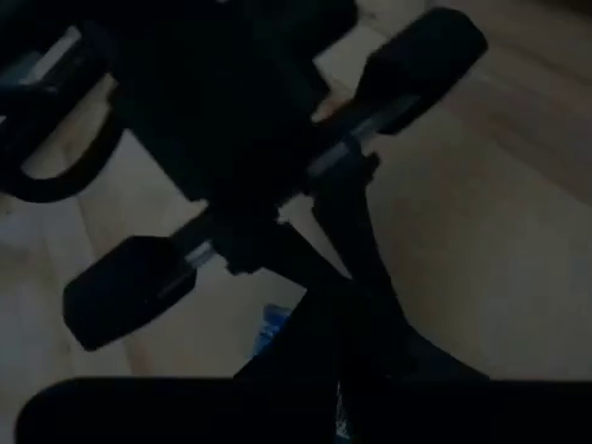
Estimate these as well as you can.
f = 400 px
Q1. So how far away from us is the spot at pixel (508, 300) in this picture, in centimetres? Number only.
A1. 17.5

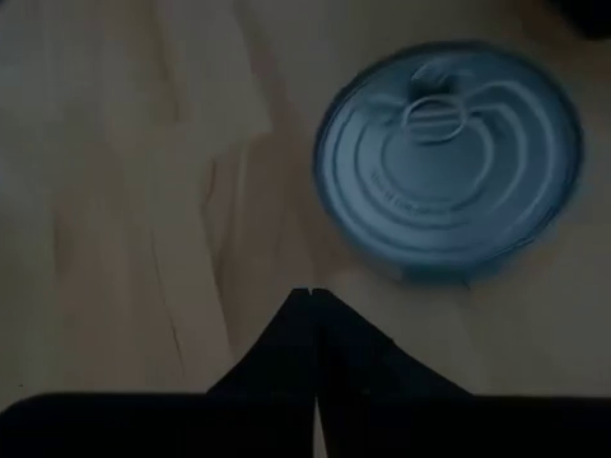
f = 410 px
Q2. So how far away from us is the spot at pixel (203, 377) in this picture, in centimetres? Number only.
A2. 17.4

